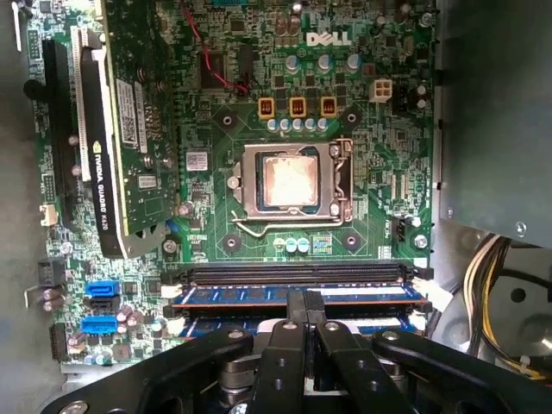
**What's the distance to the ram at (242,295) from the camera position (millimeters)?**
approximately 200 millimeters

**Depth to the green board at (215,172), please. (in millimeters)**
approximately 211 millimeters

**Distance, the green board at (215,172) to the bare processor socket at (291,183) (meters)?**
approximately 0.047 meters

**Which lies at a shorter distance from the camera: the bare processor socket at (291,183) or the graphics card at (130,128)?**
the graphics card

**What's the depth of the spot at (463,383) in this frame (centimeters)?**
approximately 8.7 centimeters

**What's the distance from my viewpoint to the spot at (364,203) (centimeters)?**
approximately 21.1 centimeters

